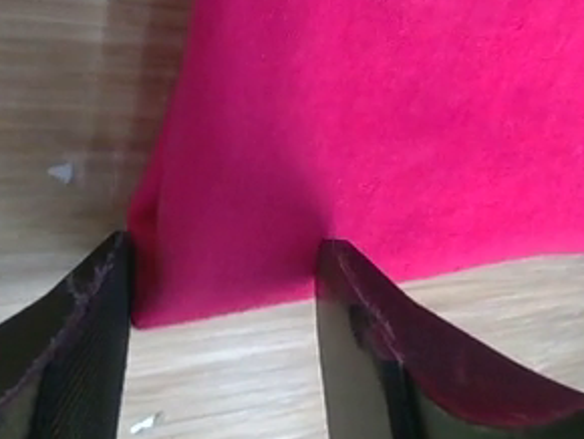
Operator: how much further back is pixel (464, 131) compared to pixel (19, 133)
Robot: Pixel (464, 131) sits 3.5 cm further back.
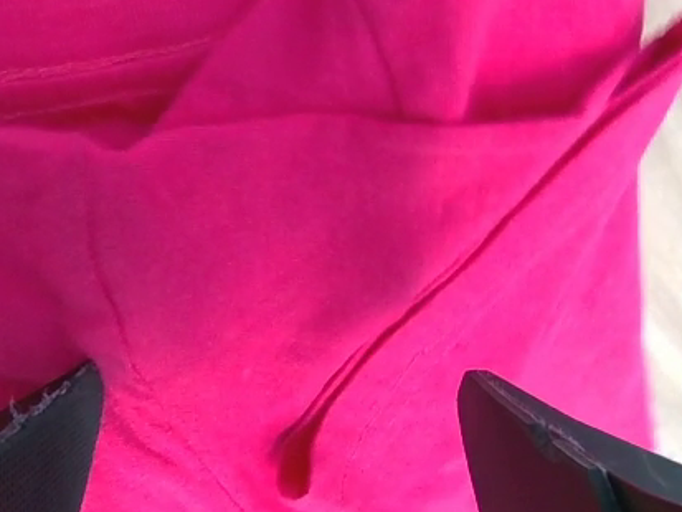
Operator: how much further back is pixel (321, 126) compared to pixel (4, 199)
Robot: Pixel (321, 126) sits 2.9 cm further back.
